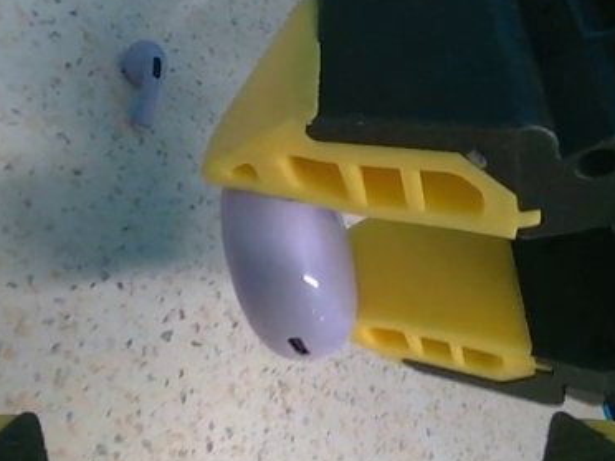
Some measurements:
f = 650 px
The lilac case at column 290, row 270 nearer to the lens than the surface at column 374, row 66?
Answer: No
